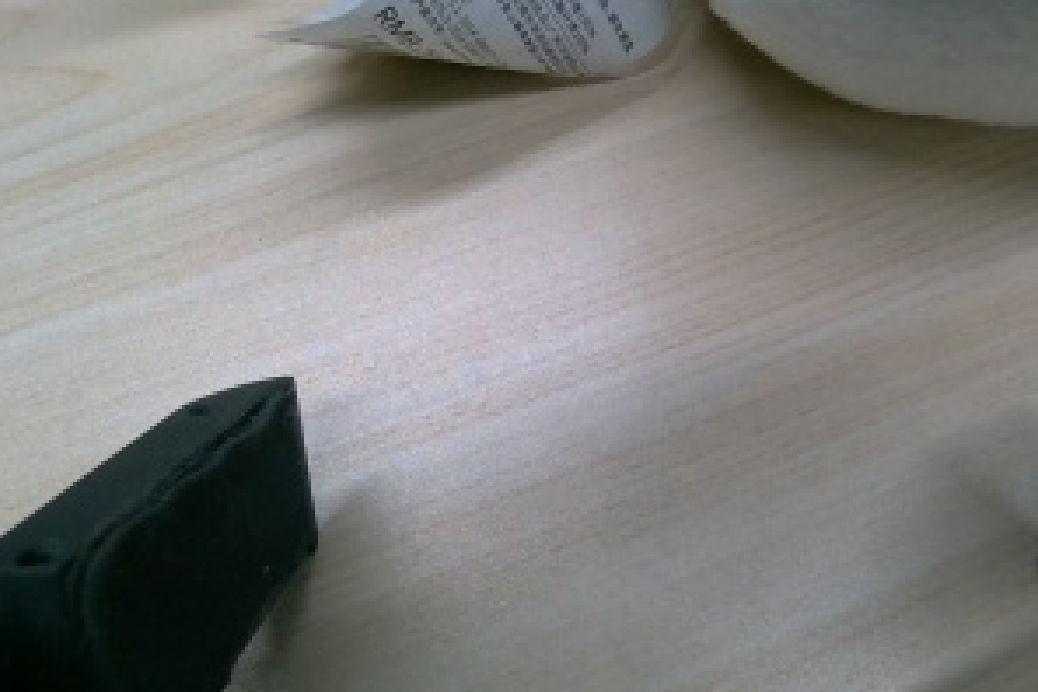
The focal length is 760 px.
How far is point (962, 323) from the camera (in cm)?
11.1
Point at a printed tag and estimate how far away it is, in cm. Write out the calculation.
Location: (508, 5)
Opposite edges: (319, 15), (672, 15)
Size in the image = 672 - 319 = 353 px
True size ~ 5.5 cm
Distance = focal length * true size / size in the image = 760 * 5.5 / 353 = 11.8 cm
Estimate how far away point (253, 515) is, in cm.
7.3
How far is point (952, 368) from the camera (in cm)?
10.7
